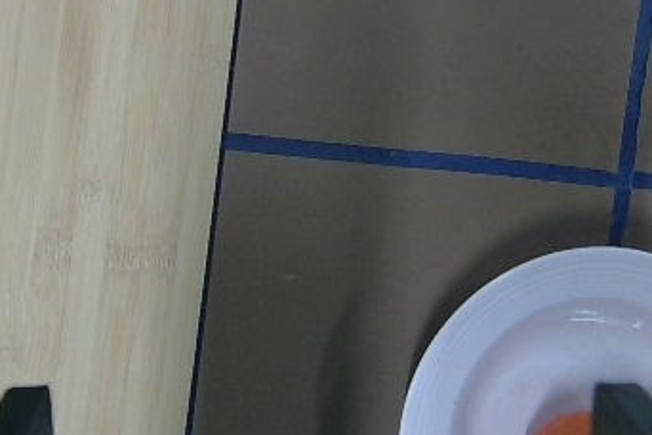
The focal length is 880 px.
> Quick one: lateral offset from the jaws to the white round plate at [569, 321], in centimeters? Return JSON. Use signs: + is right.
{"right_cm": 17.1}
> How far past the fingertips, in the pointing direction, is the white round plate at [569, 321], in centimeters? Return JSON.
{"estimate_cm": 33.8}
